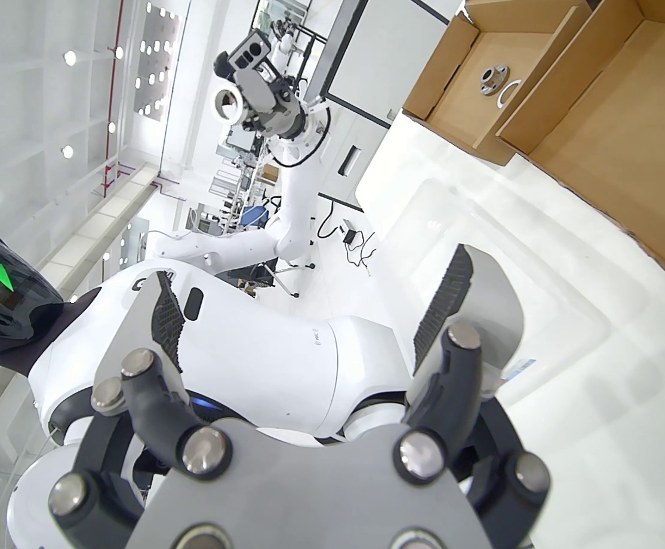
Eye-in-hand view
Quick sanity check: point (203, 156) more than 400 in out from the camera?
no
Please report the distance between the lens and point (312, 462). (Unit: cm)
5.7 cm, roughly.
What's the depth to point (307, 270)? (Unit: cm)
It's about 390.1 cm away.
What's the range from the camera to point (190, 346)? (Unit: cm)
40.8 cm or so.
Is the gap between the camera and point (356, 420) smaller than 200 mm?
no
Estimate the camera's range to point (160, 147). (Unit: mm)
5609 mm.
